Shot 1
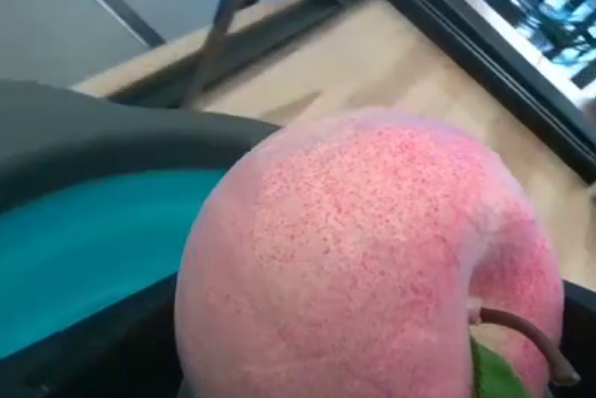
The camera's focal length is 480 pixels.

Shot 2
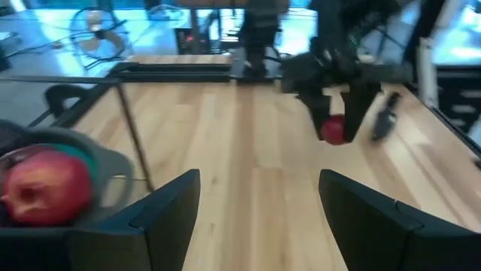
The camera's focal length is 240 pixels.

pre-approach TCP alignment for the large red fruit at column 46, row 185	Left 13.0 cm, down 2.2 cm
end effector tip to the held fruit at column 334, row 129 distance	28.1 cm
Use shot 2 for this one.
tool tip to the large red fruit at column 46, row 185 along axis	3.1 cm
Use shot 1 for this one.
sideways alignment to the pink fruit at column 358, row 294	Left 0.5 cm
